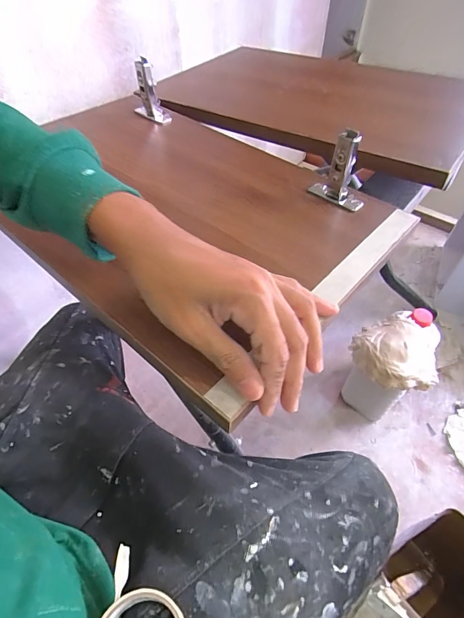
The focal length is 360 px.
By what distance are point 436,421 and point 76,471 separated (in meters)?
0.765

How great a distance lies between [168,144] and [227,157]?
83 mm

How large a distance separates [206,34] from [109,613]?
1.072 metres

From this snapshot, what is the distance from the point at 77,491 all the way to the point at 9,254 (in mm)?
485

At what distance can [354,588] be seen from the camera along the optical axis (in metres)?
0.402

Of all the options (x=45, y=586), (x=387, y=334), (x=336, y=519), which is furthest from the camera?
(x=387, y=334)

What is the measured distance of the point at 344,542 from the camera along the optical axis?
0.407 metres

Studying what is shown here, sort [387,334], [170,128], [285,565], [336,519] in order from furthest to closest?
[387,334], [170,128], [336,519], [285,565]

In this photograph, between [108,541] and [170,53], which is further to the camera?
[170,53]

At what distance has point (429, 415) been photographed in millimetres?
835

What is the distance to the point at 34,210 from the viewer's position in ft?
0.880

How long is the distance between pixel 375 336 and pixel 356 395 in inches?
6.77

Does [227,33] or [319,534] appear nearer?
[319,534]

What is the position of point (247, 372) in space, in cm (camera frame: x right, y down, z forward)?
(1.0, 4.2, 23.7)

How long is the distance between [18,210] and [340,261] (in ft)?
0.909

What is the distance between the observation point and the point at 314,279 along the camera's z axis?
12.59 inches

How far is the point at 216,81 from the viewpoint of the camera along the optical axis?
1.932 feet

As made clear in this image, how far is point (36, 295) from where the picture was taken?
31.95 inches

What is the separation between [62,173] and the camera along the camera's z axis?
0.245 m

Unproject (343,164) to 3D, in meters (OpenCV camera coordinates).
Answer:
(0.113, -0.147, 0.365)

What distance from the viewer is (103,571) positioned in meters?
0.389

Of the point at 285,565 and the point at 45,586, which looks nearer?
the point at 45,586

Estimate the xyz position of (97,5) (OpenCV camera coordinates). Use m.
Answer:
(-0.218, -0.493, 0.584)
